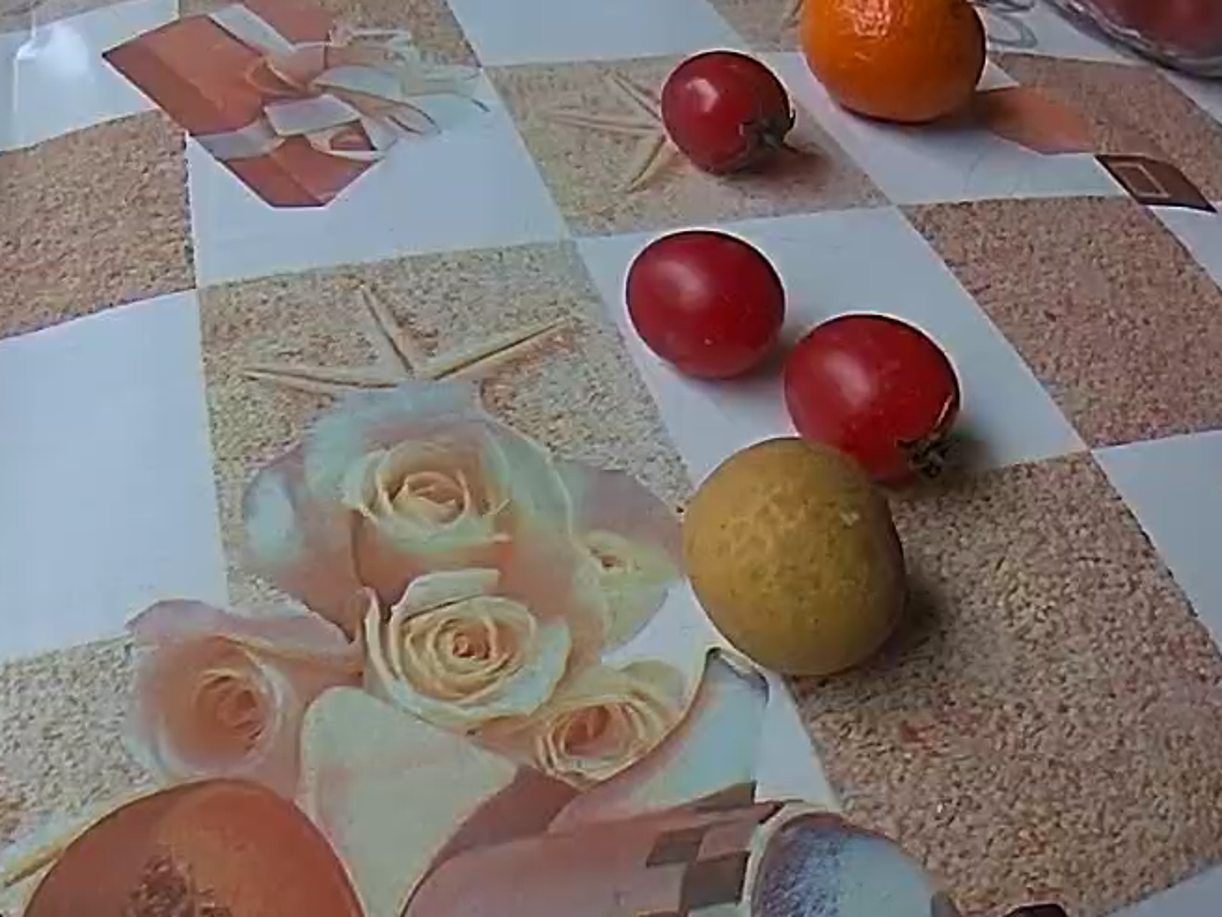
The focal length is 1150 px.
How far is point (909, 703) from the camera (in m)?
0.134
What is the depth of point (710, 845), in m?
0.122
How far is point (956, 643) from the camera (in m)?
0.139
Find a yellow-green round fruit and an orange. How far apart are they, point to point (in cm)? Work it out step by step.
Yellow-green round fruit: pixel (787, 539), depth ≈ 12.2 cm
Orange: pixel (891, 34), depth ≈ 19.7 cm
Difference in the image plane ≈ 11.2 cm
Depth difference = 19.7 - 12.2 = 7.5 cm
Straight-line distance = √(difference in the image plane² + depth difference²) = √(11.2² + 7.5²) = 13.5 cm
